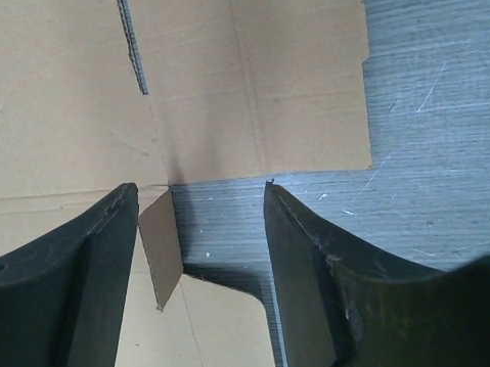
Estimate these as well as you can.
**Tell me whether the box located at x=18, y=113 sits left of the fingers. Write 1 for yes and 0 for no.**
1

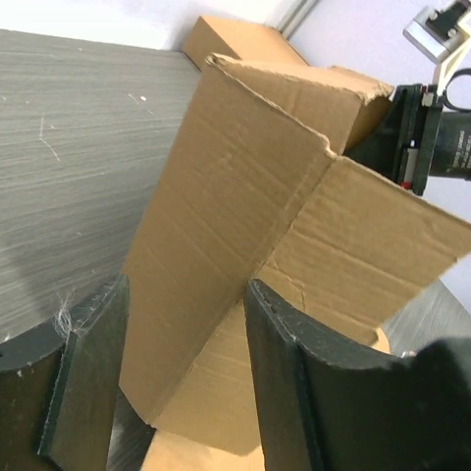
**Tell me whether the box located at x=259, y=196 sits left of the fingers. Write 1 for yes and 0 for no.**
0

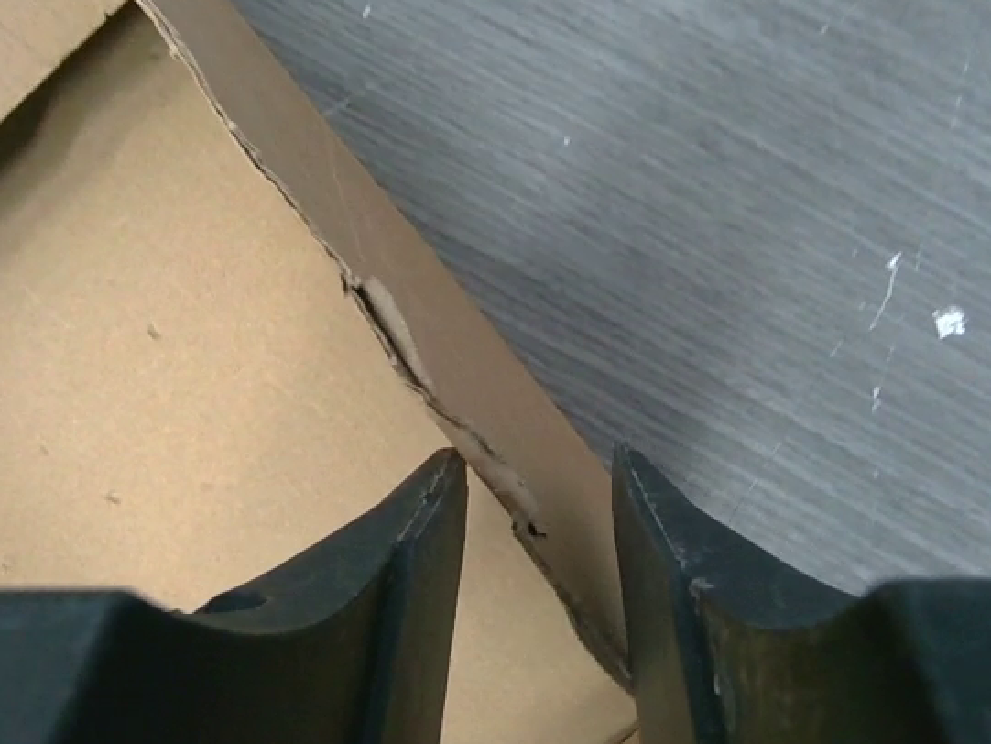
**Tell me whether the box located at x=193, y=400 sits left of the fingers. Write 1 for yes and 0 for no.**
1

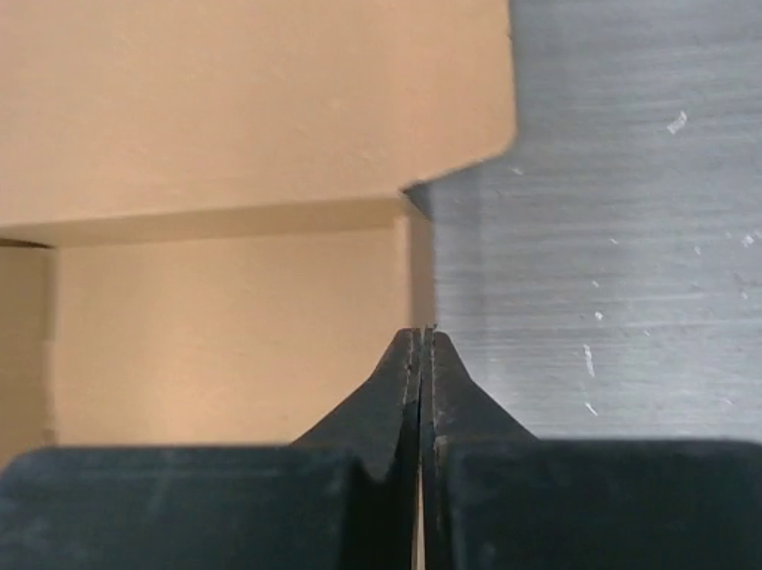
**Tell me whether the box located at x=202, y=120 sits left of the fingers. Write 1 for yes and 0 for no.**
1

